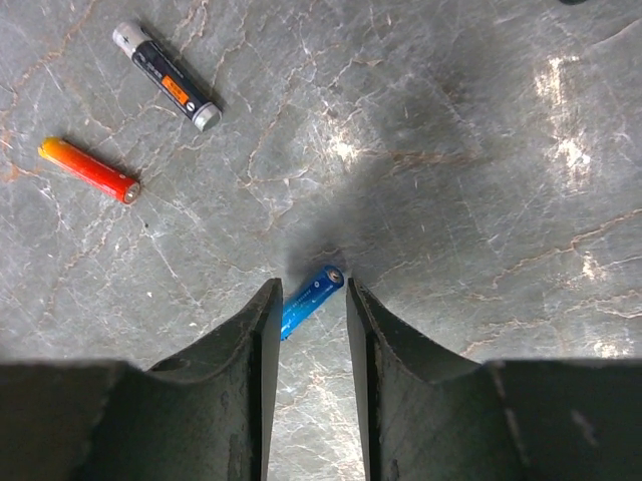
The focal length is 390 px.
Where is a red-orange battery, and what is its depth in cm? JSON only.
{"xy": [90, 170], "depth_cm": 15.9}
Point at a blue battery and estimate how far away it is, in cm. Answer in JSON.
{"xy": [311, 297], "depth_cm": 15.4}
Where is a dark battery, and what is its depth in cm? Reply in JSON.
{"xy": [168, 78], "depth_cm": 12.9}
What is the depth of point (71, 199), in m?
0.18
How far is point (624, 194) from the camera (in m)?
0.11
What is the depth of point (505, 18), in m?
0.10
